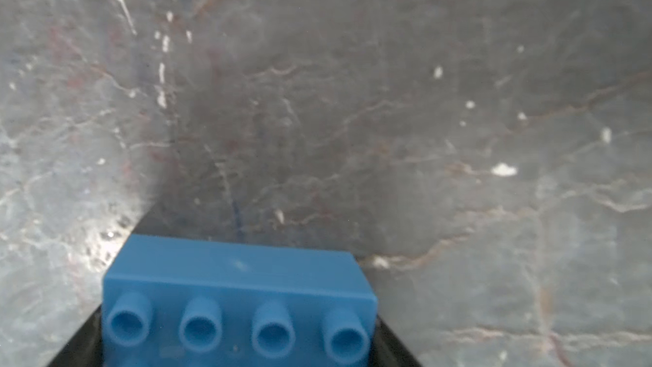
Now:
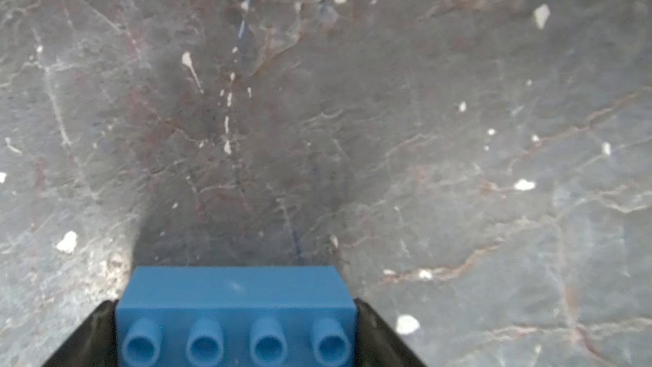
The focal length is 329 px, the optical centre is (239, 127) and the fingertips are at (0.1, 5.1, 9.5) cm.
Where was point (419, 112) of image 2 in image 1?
[386, 74]
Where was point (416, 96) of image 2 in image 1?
[383, 55]
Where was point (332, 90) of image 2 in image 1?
[285, 41]
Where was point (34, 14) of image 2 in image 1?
out of view
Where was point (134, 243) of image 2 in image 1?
[55, 200]
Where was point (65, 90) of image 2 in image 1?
out of view
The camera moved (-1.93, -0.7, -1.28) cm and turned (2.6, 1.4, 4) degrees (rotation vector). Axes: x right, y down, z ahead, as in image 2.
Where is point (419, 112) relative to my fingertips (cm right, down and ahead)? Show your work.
Match in image 1: (386, 74)
Lens distortion: small
Corrected for the turn = (386, 74) rotated by (-2.6, -1.4, -4) degrees = (372, 80)
Shift in x = 372 - 419 = -47 px
Pixels from centre = 372 - 239 = 133 px
Depth = (focal length · move right - pixels from centre · move ahead) / shift = (329 · (-1.93) - 133 · (-1.28)) / (-47) = (-634.97 - (-170.24)) / (-47) = -464.73 / (-47) = 9.9 cm
Right of the camera = (x - centre x) · depth / focal length = (419 - 239) · 9.9 / 329 = 5.4 cm
Down from the camera = (y - centre y) · depth / focal length = (112 - 127) · 9.9 / 329 = -0.5 cm
From the fingertips = (right, down, depth) - fingertips = (5.4, -0.5, 9.9) - (0.1, 5.1, 9.5) = (5.3, -5.6, 0.4) cm
Between the fingers? no
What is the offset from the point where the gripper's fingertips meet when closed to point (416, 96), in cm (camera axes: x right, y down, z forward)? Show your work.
Match in image 1: (383, 55)
Lens distortion: small
Corrected for the turn = (383, 55) rotated by (-2.6, -1.4, -4) degrees = (367, 62)
Shift in x = 367 - 416 = -49 px
Pixels from centre = 367 - 239 = 128 px
Depth = (focal length · move right - pixels from centre · move ahead) / shift = (329 · (-1.93) - 128 · (-1.28)) / (-49) = (-634.97 - (-163.84)) / (-49) = -471.13 / (-49) = 9.6 cm
Right of the camera = (x - centre x) · depth / focal length = (416 - 239) · 9.6 / 329 = 5.2 cm
Down from the camera = (y - centre y) · depth / focal length = (96 - 127) · 9.6 / 329 = -0.9 cm
From the fingertips = (right, down, depth) - fingertips = (5.2, -0.9, 9.6) - (0.1, 5.1, 9.5) = (5.1, -6.0, 0.1) cm
Between the fingers? no
